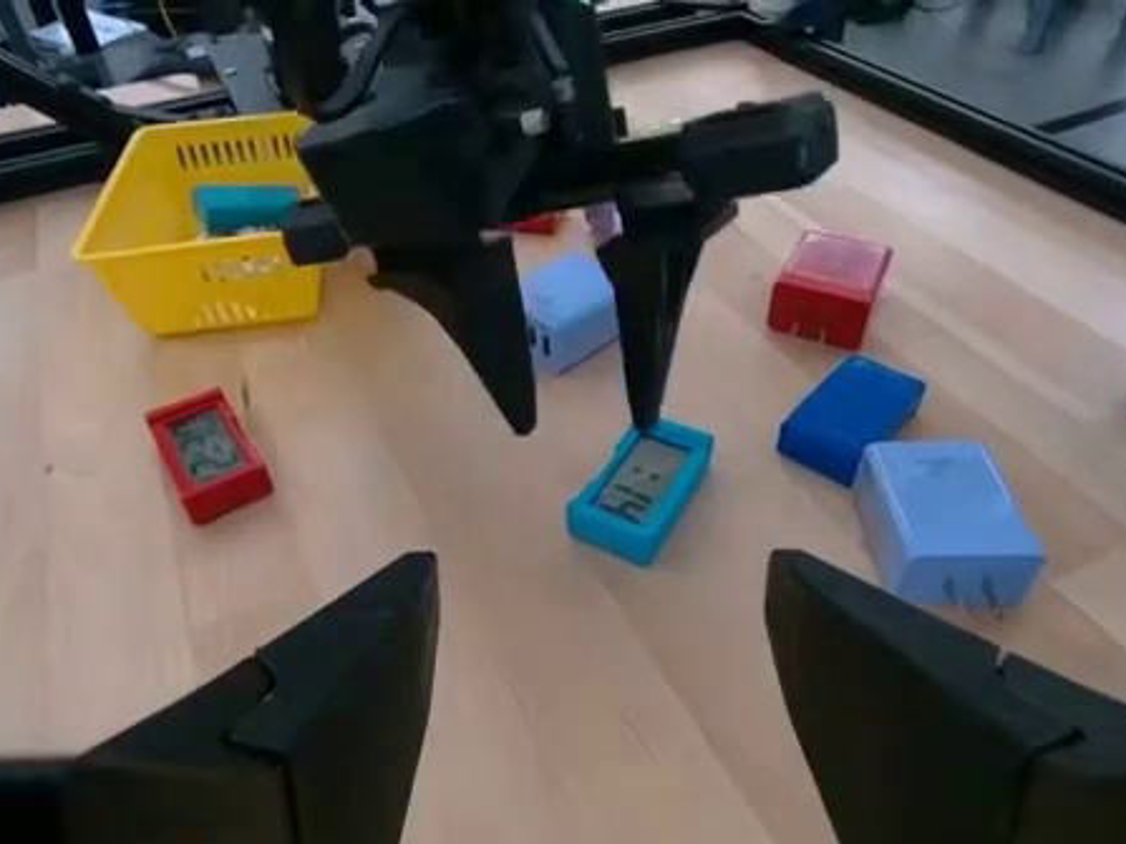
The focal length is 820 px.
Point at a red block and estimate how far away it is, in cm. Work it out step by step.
Location: (830, 283)
Edges: (778, 275), (875, 300)
Size in pixels = sqrt((875 - 778)**2 + (300 - 275)**2) = 100 px
Physical size ~ 4.5 cm
Distance from the camera = focal length * physical size / size in pixels = 820 * 4.5 / 100 = 36.9 cm
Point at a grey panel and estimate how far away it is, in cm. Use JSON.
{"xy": [207, 454], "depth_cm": 34.0}
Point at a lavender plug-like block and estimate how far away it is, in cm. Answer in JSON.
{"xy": [948, 520], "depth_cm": 27.7}
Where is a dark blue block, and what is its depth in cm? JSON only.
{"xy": [847, 416], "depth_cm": 33.1}
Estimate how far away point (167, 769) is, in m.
0.044
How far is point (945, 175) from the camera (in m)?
0.510
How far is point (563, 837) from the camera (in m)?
0.233
